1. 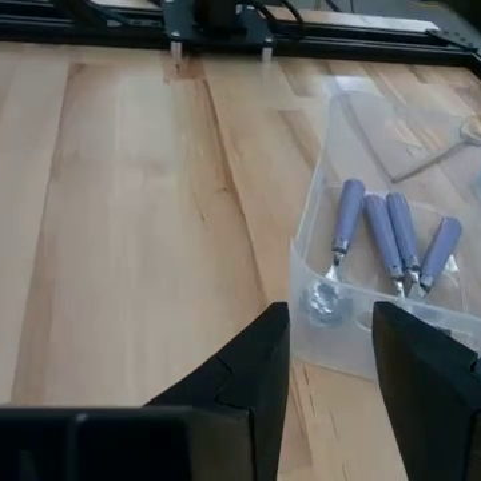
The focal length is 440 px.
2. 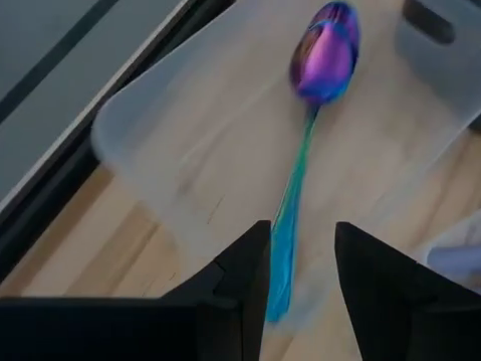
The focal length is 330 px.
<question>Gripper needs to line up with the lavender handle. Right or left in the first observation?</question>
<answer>right</answer>
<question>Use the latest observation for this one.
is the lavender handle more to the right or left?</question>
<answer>right</answer>
